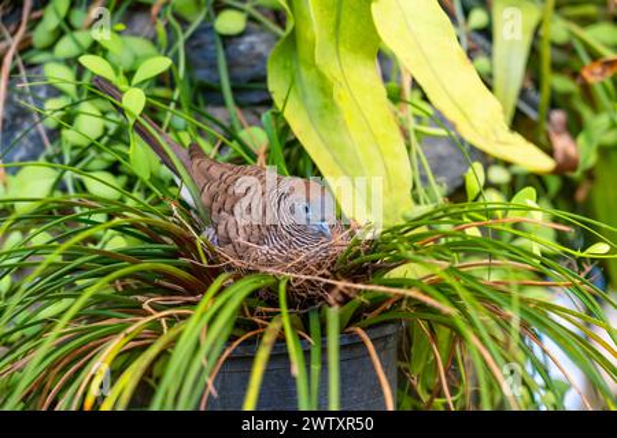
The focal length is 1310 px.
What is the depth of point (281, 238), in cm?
90.4
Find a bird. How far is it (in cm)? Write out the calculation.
Location: (251, 203)
Endpoints: (92, 80), (331, 255)
Size in pixels = sqrt((331 - 92)^2 + (255 - 80)^2) = 296 px
Actual size: about 20.4 cm
Depth = focal length * actual size / size in pixels = 1310 * 20.4 / 296 = 90.3 cm
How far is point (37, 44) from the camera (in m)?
1.171
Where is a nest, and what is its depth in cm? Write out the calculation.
Location: (294, 266)
Endpoints: (176, 221), (369, 277)
Size in pixels = sqrt((369 - 176)^2 + (277 - 221)^2) = 201 px
Actual size: about 12.9 cm
Depth = focal length * actual size / size in pixels = 1310 * 12.9 / 201 = 84.1 cm
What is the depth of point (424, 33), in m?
0.898
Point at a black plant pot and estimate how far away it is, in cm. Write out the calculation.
Location: (285, 383)
Endpoints: (215, 388), (395, 363)
Size in pixels = sqrt((395 - 215)^2 + (388 - 363)^2) = 182 px
Actual size: about 11.3 cm
Depth = focal length * actual size / size in pixels = 1310 * 11.3 / 182 = 81.3 cm
